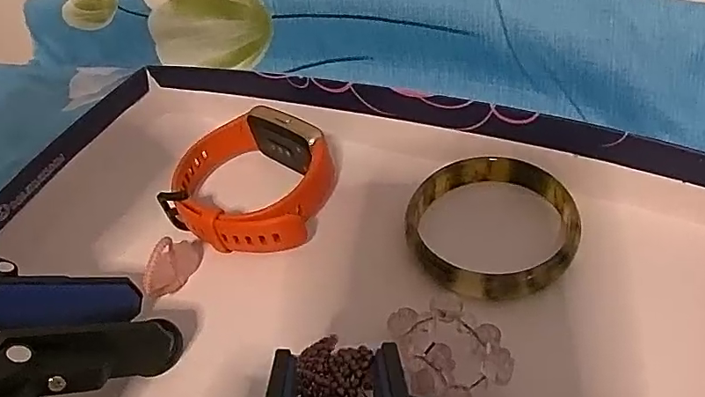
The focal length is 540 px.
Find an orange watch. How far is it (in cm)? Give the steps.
Pixel: (291, 142)
Edges: (215, 249), (288, 114)
Span in the image = sqrt((288 - 215)^2 + (249 - 114)^2) = 153 px
Actual span ≈ 6.2 cm
Depth = focal length * actual span / span in the image = 540 * 6.2 / 153 = 21.9 cm
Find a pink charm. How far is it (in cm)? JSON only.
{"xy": [174, 264], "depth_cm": 19.6}
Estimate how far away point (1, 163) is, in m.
0.300
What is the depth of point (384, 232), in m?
0.194
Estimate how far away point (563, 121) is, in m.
0.176
